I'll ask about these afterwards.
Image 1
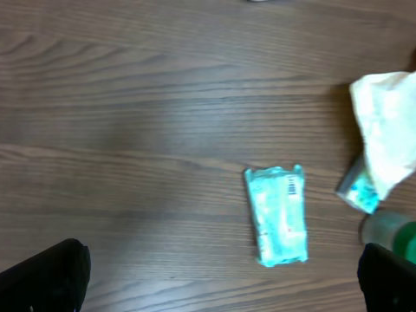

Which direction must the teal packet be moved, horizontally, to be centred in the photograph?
Left
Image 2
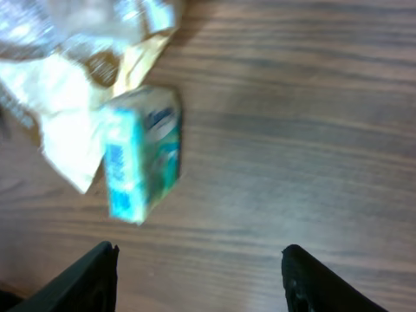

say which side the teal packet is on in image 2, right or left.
Left
